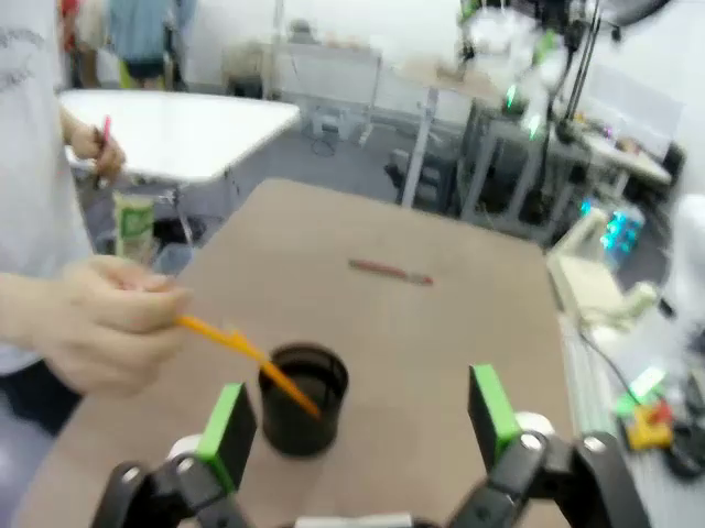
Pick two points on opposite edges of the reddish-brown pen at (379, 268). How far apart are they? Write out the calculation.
Real size ≈ 14.1 cm
Edges: (348, 261), (433, 282)
Apparent size = √((433 - 348)² + (282 - 261)²) = 88 px
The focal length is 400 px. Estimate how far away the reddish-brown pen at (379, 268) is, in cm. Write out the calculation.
Distance from the camera = focal length × real size / apparent size = 400 × 14.1 / 88 = 64.1 cm
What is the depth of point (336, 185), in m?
2.783
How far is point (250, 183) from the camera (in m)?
2.662
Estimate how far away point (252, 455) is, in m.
0.379
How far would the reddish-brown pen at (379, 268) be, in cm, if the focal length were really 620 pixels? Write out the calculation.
Distance from the camera = focal length × real size / apparent size = 620 × 14.1 / 88 = 99.3 cm
